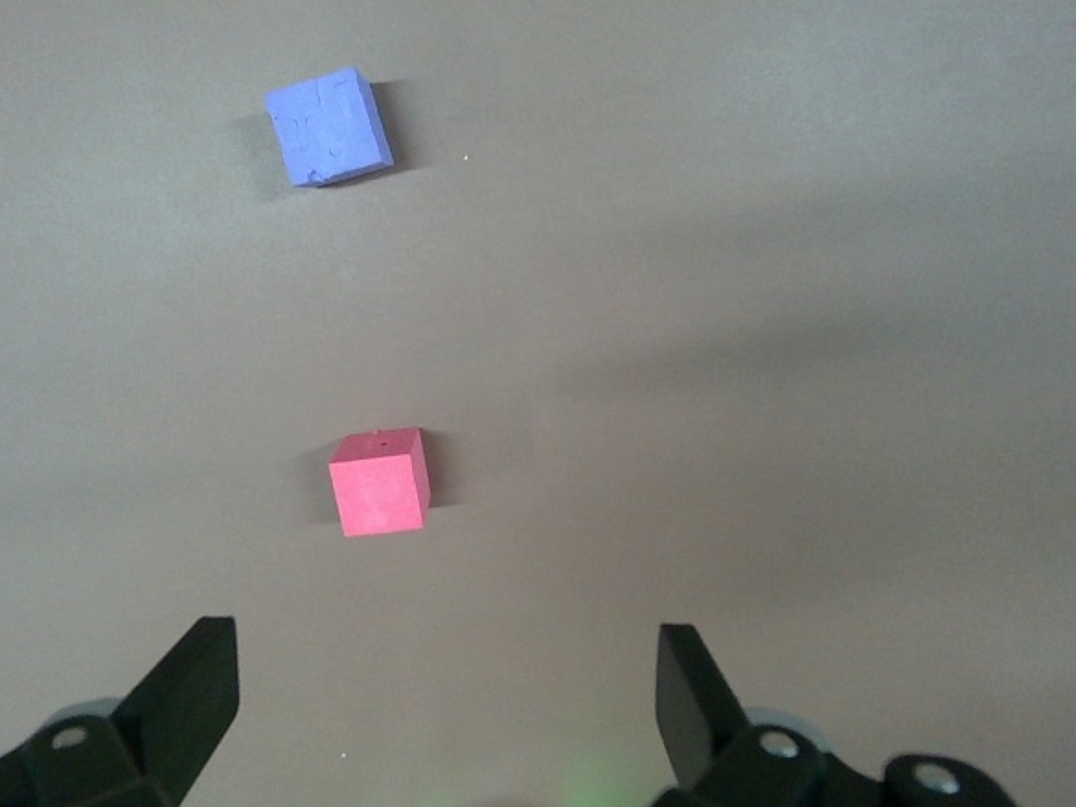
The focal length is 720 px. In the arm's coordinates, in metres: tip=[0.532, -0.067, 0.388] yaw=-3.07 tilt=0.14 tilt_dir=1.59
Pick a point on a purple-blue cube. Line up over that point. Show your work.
Purple-blue cube: at (326, 118)
Spot straight below the gripper: (483, 357)
Error right in the image ≈ -0.094 m
Error up in the image ≈ 0.168 m
Image right, in the arm's axes = (cos(yaw), sin(yaw)) = (cos(-3.07), sin(-3.07)) = (-0.997, -0.072)
Image up, in the arm's axes = (-sin(yaw), cos(yaw)) = (0.072, -0.997)
Move = error right * image right + error up * image up = -0.094 * (-0.997, -0.072) + 0.168 * (0.072, -0.997) = (0.106, -0.161) m
Target = tip + move = (0.532, -0.067) + (0.106, -0.161) = (0.638, -0.228) m
Length of the move = sqrt(0.106^2 + (-0.161)^2) = 0.193 m
Lined up already (within 0.02 m)? 0.193 >= 0.02, so no
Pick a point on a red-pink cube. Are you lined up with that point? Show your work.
Red-pink cube: at (379, 467)
Spot straight below the gripper: (483, 357)
Error right in the image ≈ -0.074 m
Error up in the image ≈ -0.069 m
Image right, in the arm's axes = (cos(yaw), sin(yaw)) = (cos(-3.07), sin(-3.07)) = (-0.997, -0.072)
Image up, in the arm's axes = (-sin(yaw), cos(yaw)) = (0.072, -0.997)
Move = error right * image right + error up * image up = -0.074 * (-0.997, -0.072) + (-0.069) * (0.072, -0.997) = (0.069, 0.074) m
Target = tip + move = (0.532, -0.067) + (0.069, 0.074) = (0.601, 0.007) m
Length of the move = sqrt(0.069^2 + 0.074^2) = 0.101 m
Lined up (within 0.02 m)? 0.101 >= 0.02, so no
